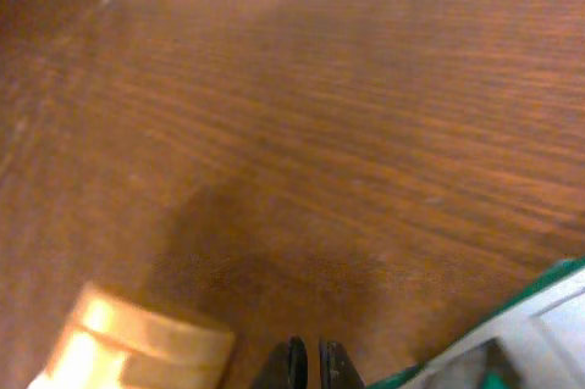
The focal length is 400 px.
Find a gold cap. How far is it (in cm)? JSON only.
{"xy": [138, 360], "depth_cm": 10.0}
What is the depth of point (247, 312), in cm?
14.1
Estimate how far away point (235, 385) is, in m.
0.13
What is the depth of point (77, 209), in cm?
21.0
